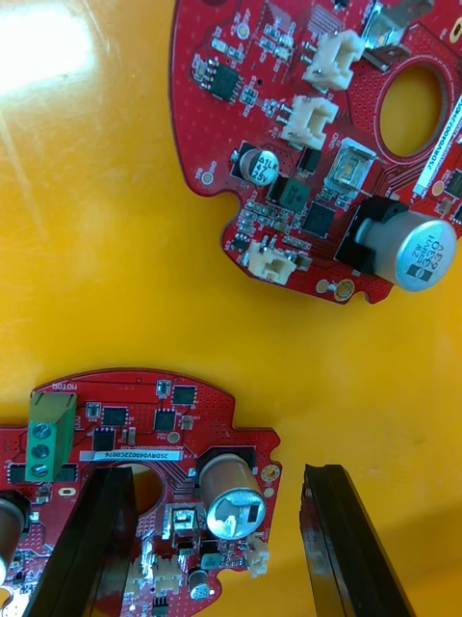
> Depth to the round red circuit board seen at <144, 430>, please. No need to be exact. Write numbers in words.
one hundred four millimetres
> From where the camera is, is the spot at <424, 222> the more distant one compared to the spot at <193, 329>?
nope
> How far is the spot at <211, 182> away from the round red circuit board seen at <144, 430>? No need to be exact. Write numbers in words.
sixty-nine millimetres
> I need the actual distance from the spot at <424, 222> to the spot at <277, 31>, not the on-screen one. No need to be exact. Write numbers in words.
forty-five millimetres
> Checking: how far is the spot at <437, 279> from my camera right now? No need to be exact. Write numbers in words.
eighty-one millimetres
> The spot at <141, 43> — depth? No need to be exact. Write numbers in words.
seventy-three millimetres
